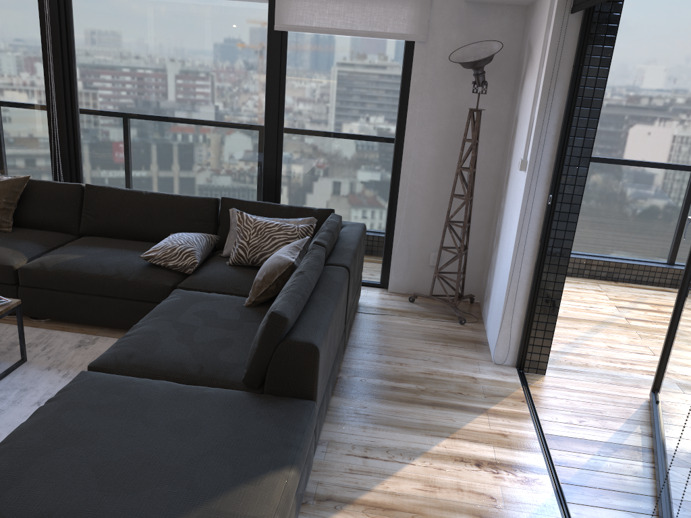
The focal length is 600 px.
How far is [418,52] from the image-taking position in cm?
400

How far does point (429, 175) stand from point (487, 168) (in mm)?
403

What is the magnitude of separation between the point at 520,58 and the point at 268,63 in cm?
171

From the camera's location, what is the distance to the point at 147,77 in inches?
172

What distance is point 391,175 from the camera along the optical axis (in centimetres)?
436

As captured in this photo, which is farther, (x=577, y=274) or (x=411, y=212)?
(x=577, y=274)

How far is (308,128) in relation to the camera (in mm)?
4332

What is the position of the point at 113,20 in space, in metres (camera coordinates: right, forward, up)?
(-1.66, 4.27, 1.77)

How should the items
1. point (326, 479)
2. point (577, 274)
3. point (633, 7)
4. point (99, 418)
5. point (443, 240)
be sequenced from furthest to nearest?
point (633, 7)
point (577, 274)
point (443, 240)
point (326, 479)
point (99, 418)

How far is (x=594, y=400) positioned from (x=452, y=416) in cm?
91

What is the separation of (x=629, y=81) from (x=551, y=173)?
38.3 meters

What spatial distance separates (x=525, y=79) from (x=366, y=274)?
1.82 meters

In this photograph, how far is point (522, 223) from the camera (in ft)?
10.8

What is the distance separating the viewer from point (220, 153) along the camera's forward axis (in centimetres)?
447

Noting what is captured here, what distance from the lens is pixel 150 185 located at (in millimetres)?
4622

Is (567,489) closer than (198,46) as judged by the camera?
Yes

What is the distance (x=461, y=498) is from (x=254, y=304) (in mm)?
1415

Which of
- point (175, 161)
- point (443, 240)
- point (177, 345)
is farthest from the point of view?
point (175, 161)

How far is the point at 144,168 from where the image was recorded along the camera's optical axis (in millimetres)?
4584

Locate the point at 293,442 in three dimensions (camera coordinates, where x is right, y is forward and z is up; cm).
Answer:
(-18, 210, -61)

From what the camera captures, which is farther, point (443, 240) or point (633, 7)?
point (633, 7)

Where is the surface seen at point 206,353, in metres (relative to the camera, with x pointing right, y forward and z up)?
(-0.61, 2.62, -0.37)

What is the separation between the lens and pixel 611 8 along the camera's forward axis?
9.52ft
